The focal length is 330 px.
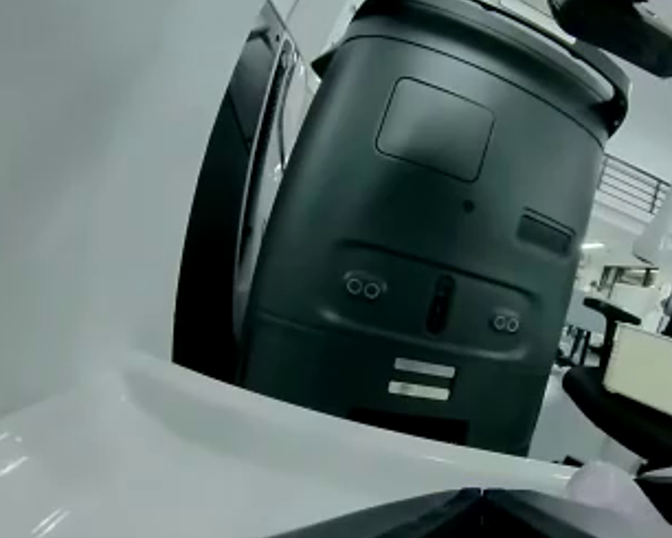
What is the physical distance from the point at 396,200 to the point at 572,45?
34.9 centimetres

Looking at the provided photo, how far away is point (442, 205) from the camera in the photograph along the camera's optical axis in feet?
1.472

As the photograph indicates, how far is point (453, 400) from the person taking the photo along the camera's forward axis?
1.524 ft

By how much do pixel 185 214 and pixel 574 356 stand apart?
3.375 meters

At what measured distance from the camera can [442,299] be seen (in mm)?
456

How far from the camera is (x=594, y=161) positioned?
44.9 cm

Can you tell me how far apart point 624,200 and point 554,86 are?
5975mm

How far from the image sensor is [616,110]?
0.422 m

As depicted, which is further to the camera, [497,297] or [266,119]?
[266,119]

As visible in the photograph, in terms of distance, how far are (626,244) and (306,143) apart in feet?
20.652

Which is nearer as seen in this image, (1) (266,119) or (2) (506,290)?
(2) (506,290)

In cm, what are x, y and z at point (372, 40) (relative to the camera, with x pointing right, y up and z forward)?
(2.8, 33.9, 47.2)

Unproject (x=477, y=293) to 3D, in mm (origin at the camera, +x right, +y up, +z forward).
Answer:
(202, -32, 453)

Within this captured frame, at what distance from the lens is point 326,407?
1.572 feet

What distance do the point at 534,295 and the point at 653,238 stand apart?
0.935ft

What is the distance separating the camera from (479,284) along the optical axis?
45.3 cm

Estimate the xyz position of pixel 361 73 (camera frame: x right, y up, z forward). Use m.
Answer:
(0.019, 0.281, 0.471)

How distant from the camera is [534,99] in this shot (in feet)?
1.413

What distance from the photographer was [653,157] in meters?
3.988

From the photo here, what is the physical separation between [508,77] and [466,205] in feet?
0.699
